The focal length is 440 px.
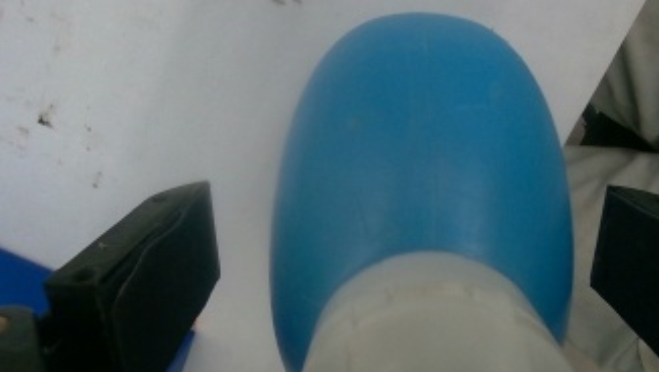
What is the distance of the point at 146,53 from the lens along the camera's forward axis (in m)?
0.23

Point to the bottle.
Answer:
[421, 162]

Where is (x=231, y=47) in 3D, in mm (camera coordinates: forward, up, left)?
(224, 70, 49)

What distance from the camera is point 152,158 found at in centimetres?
24.6

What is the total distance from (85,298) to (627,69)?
16.56 inches

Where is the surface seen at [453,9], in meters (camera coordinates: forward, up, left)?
(0.207, 0.086, -0.060)

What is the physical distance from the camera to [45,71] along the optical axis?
240 millimetres

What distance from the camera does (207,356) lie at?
10.85 inches

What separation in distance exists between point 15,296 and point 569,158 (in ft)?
1.35

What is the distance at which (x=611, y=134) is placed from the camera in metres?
0.43

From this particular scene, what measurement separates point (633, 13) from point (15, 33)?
0.31 m

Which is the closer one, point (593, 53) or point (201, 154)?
point (593, 53)

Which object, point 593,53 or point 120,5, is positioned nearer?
point 593,53

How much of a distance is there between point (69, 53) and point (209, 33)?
0.08m

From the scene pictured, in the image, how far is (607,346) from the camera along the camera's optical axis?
1.251 ft

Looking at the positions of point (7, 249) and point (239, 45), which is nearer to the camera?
point (239, 45)

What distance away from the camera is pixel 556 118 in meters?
0.21

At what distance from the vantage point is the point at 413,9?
209 mm
